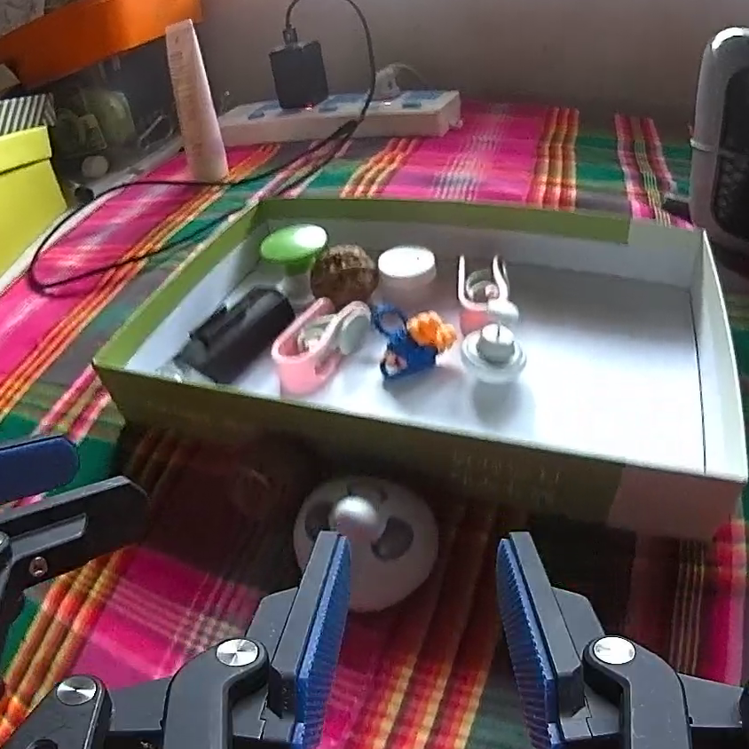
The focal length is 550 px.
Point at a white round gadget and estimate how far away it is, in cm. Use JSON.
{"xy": [370, 540], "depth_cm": 15.2}
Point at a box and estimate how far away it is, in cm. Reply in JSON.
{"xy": [512, 473], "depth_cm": 15.9}
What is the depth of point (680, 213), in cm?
30.5
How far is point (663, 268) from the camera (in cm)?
24.3
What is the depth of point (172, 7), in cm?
44.7
